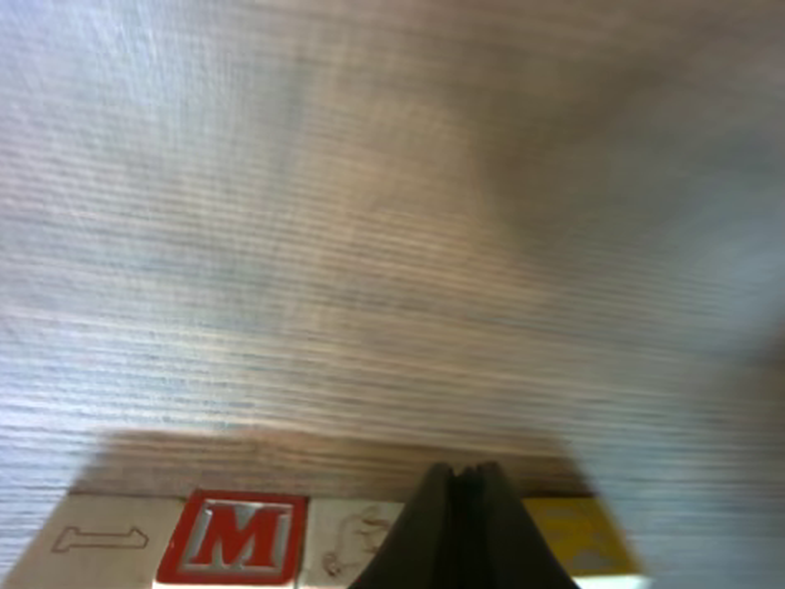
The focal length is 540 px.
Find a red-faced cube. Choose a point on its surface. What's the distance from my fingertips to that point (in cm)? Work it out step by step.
Where the fingertips would meet: pixel (462, 489), depth ≈ 9.5 cm
Red-faced cube: pixel (232, 551), depth ≈ 12.6 cm
Forward = object depth - fingertip depth = 12.6 - 9.5 = 3.1 cm
Right of the fingertips ≈ -5.5 cm
Down from the fingertips ≈ 2.6 cm
Total distance = √(forward² + right² + down²) = √(3.1² + (-5.5)² + 2.6²) = 6.8 cm
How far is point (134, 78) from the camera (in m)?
0.105
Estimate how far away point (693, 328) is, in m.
0.150
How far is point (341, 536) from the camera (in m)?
0.137
